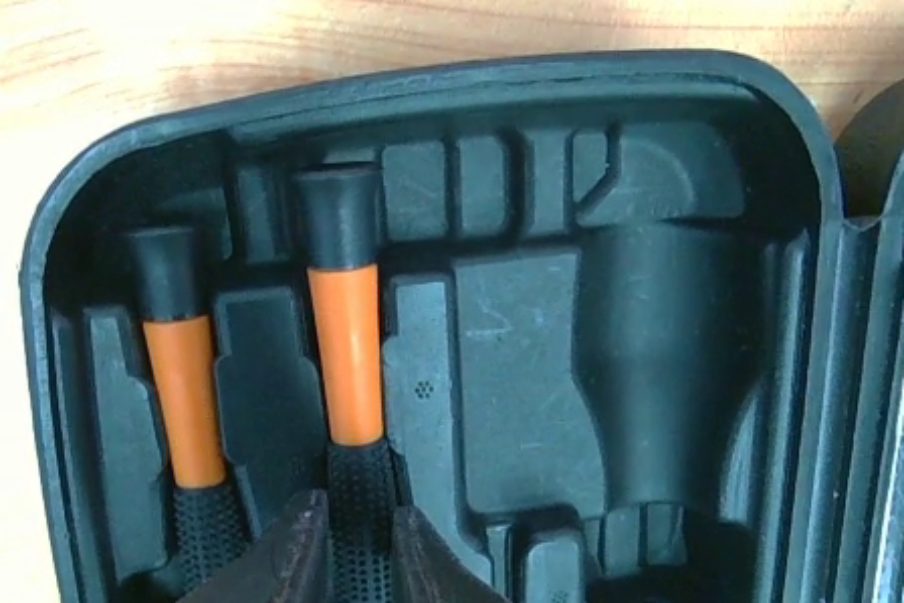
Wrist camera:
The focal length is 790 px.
Which direction, right or left, would a robot push the orange-and-black-handled screwdriver at (340, 192) to get it to the tool case at (691, 327)?
(A) right
(B) left
(A)
Will the fingertips stop short of the orange-and-black-handled screwdriver at (340, 192) if the gripper is pushed forward 2 inches?
(A) Yes
(B) No
(B)
